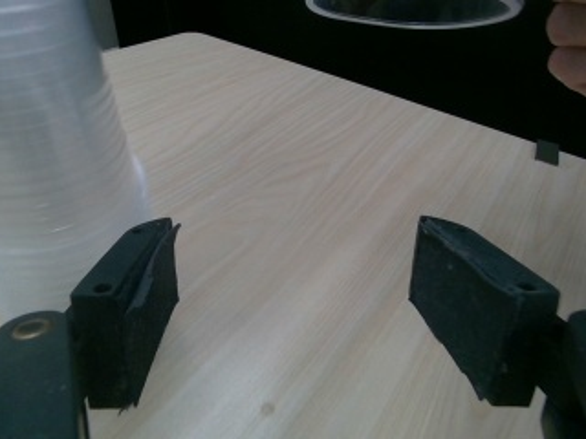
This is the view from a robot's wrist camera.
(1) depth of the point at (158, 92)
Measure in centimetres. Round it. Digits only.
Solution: 43
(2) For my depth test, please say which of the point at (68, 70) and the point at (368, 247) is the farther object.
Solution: point at (368, 247)
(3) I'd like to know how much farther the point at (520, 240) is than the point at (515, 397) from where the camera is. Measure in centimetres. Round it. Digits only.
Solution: 23
